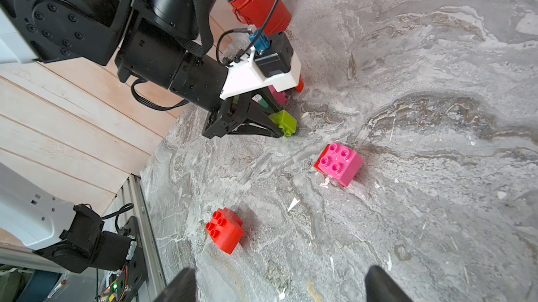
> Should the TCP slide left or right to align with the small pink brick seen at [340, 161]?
right
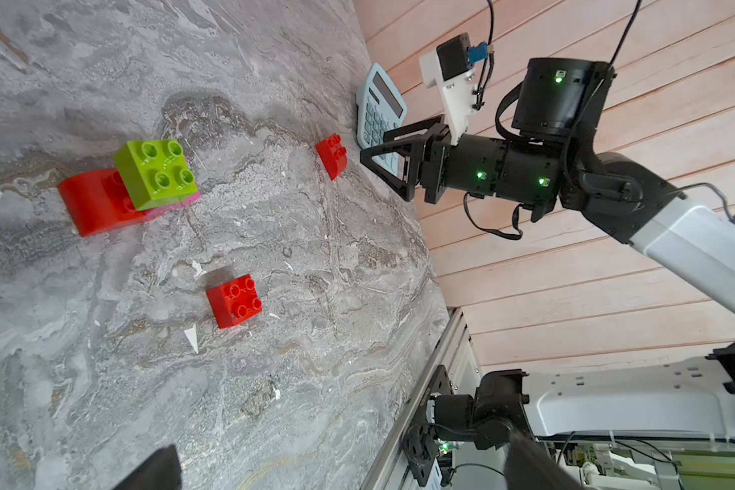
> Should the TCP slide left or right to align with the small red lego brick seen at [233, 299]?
left
